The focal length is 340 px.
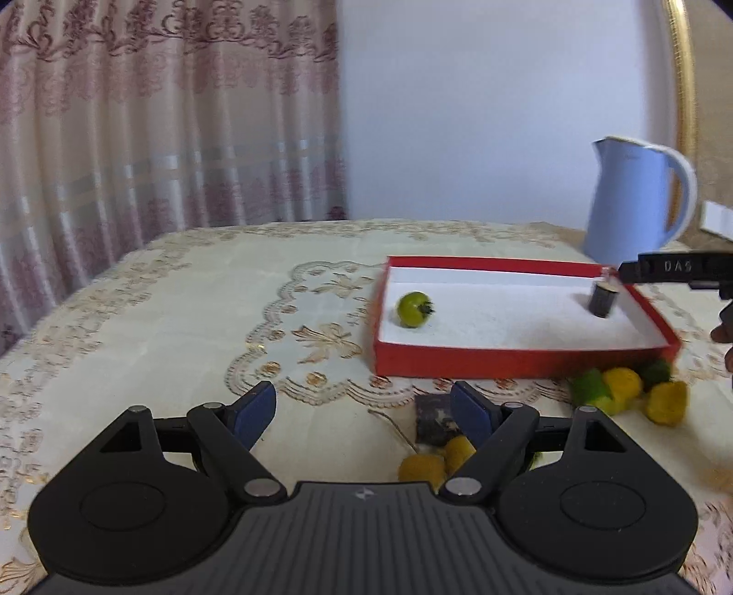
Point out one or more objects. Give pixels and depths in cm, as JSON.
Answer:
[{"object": "red box", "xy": [504, 362], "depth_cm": 25.4}, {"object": "small green fruit", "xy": [415, 310], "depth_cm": 32.1}, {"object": "dark stubby cylinder", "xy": [603, 300], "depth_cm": 33.0}]

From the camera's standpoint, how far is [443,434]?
199mm

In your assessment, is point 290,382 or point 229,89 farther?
point 229,89

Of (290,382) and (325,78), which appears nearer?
(290,382)

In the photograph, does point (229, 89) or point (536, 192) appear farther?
point (536, 192)

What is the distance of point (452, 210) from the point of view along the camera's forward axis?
49.19 inches

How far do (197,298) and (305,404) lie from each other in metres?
0.25

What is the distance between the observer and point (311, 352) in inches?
12.17

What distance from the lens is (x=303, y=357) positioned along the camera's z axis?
304 millimetres

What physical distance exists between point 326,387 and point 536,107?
3.848 feet

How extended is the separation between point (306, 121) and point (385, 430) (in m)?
1.23

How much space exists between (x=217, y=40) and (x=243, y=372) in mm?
972

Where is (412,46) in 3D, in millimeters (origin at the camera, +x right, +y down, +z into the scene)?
(177, -951, 997)

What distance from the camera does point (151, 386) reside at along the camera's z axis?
261mm

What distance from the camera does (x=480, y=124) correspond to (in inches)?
41.37

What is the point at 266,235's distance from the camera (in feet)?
2.02

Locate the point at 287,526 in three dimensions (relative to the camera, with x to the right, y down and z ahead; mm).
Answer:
(-14, 39, 50)

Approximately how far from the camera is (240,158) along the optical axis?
0.93 metres
